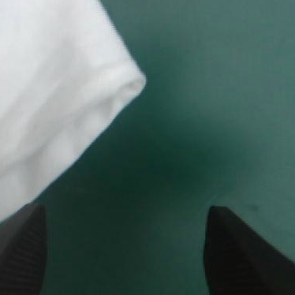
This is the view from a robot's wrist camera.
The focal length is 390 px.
the spot at x=292, y=56 camera depth = 5.7 inches
the spot at x=27, y=224 distance from the spot at x=283, y=136 = 3.9 inches
direct distance the spot at x=46, y=136–the spot at x=52, y=81 = 0.8 inches
depth reading for the spot at x=46, y=136 = 5.7 inches
estimated depth of the spot at x=27, y=224 = 4.0 inches
distance from camera to the spot at x=52, y=81 = 5.6 inches
range the spot at x=292, y=56 to the spot at x=129, y=135 = 2.6 inches
sensor-to-spot at x=129, y=135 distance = 5.9 inches
